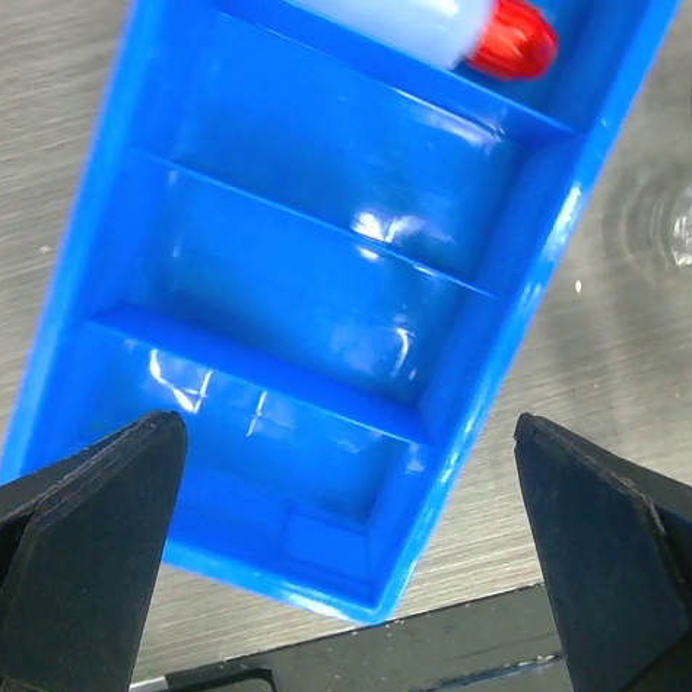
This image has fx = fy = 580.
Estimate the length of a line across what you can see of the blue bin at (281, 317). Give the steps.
True span: about 19.7 cm
Edges: (98, 130), (525, 329)
Span in pixels = sqrt((525 - 98)^2 + (329 - 130)^2) = 471 px
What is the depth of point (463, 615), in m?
0.383
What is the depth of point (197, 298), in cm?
32.5
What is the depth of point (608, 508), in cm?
9.5
